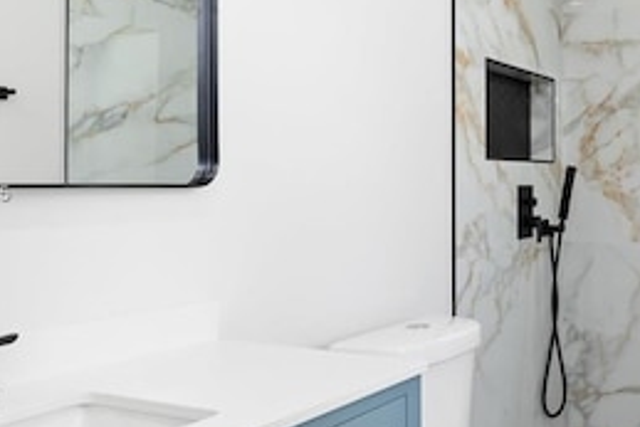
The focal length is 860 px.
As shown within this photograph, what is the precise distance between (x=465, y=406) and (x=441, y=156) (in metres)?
0.74

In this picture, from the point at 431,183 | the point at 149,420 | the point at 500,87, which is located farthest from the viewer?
the point at 500,87

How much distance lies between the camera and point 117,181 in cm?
153

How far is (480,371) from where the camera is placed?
2.59m

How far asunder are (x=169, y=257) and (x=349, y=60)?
70 cm

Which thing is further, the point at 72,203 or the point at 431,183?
the point at 431,183

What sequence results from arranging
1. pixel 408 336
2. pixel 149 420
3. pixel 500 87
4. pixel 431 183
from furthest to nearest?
pixel 500 87 > pixel 431 183 > pixel 408 336 > pixel 149 420

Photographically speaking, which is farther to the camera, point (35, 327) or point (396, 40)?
point (396, 40)

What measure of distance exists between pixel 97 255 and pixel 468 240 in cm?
130

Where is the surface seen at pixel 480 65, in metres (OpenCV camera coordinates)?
(0.50, -0.46, 2.61)

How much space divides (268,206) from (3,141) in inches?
22.9

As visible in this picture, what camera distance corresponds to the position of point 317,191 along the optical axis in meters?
1.95

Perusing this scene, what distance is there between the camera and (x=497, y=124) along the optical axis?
278 cm

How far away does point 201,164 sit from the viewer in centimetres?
166

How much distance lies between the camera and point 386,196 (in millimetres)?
2188

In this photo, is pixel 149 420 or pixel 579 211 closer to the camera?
pixel 149 420

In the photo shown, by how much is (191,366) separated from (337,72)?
0.82 meters

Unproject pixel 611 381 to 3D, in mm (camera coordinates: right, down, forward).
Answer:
(1086, 630, 3094)

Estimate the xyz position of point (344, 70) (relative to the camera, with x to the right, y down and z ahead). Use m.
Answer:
(0.06, -0.34, 2.03)

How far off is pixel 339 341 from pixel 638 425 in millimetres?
1618

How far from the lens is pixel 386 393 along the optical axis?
4.46 feet

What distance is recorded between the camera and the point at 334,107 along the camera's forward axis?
6.58 ft

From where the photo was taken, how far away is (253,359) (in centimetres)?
152
